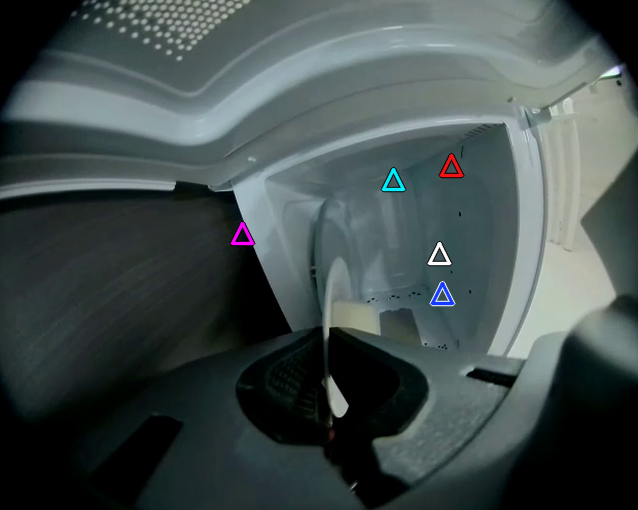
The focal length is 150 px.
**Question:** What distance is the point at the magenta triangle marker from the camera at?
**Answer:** 0.134m

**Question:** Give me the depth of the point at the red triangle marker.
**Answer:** 0.132m

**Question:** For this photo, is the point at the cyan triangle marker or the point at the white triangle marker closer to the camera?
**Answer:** The point at the white triangle marker

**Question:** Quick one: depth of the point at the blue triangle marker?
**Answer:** 0.249m

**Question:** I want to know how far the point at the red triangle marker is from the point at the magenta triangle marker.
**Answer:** 0.240m

